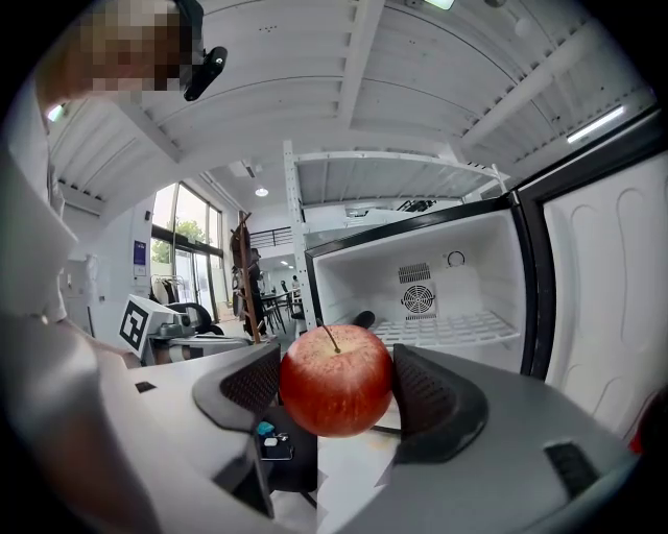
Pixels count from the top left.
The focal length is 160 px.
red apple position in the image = 337,379
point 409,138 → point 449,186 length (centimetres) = 88
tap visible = no
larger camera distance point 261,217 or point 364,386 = point 261,217
